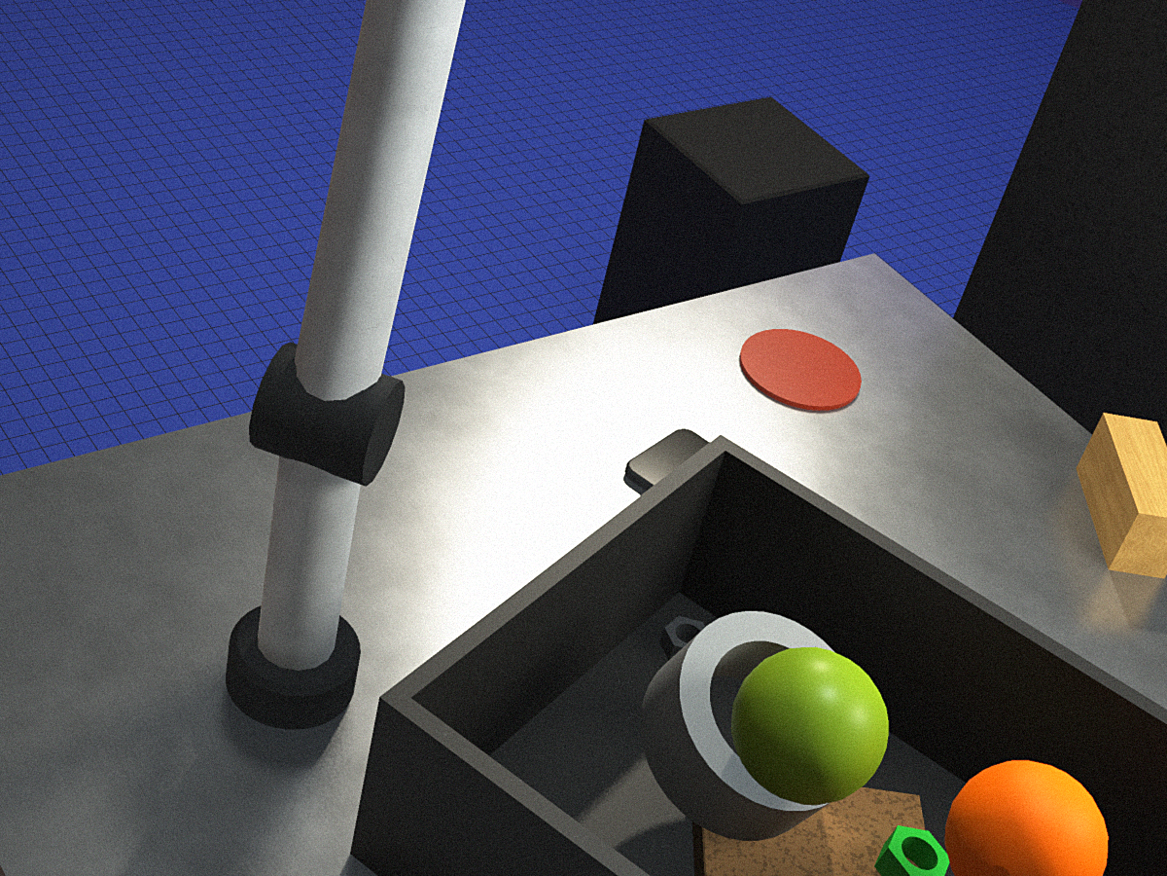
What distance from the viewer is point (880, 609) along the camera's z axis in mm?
1006

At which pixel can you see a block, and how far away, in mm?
(1128, 493), 1194 mm

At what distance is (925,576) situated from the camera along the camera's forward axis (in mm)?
977

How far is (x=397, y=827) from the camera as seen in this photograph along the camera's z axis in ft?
2.843

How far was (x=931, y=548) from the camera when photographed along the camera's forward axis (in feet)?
3.890

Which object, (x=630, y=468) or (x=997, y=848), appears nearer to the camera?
(x=997, y=848)

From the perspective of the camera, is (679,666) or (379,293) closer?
(379,293)

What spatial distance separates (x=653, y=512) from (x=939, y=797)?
23.6 centimetres

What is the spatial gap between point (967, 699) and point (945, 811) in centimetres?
6.6

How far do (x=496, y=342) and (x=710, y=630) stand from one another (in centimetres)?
174.2

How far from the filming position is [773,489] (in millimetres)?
1016

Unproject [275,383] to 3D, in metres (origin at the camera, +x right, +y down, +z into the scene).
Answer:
(-0.146, -0.026, 0.836)

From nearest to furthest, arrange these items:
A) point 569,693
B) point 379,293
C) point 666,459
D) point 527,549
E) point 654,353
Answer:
1. point 379,293
2. point 569,693
3. point 527,549
4. point 666,459
5. point 654,353

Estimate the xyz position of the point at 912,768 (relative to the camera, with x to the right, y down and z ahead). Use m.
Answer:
(0.191, 0.192, 1.023)

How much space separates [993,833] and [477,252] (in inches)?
81.74

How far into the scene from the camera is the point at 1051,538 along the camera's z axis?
1.220m

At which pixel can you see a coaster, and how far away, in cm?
[799, 369], 130.9 cm

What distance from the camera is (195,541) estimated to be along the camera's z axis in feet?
3.453

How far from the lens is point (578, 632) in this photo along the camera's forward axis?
0.981m
